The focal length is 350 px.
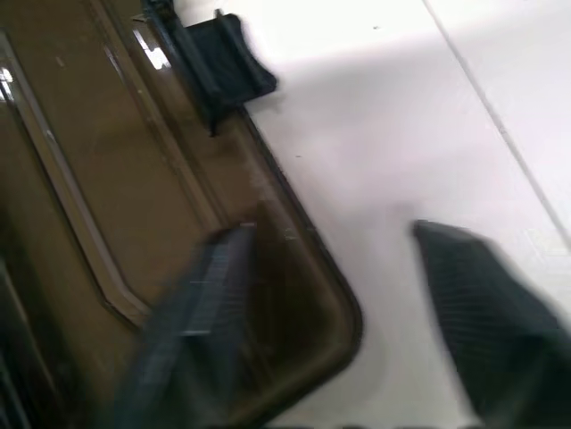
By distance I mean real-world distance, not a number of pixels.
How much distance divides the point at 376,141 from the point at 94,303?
10.1 centimetres

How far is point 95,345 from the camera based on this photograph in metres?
0.09

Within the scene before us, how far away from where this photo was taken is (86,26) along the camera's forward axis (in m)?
0.12

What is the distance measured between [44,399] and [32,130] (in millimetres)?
75

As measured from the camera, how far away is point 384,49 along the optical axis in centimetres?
13.5

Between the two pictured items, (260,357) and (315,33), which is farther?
(315,33)

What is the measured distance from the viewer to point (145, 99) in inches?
4.43

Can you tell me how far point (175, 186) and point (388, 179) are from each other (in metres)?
0.07

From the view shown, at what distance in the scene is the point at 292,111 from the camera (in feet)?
0.40

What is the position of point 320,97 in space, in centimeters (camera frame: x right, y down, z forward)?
(1.4, -4.1, 12.5)

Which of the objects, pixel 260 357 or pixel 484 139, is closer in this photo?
pixel 260 357

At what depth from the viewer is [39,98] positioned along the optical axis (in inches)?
4.21

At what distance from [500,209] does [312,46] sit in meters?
0.09

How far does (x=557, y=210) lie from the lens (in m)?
0.12

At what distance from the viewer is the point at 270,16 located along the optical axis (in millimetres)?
130

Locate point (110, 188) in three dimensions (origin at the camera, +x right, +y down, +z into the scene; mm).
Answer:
(-50, -8, 103)

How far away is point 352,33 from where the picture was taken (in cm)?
13.5

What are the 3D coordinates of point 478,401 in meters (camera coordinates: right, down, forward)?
(0.041, 0.039, 0.072)

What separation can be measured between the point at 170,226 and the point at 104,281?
0.90 inches

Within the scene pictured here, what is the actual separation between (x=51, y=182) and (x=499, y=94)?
16.0 centimetres
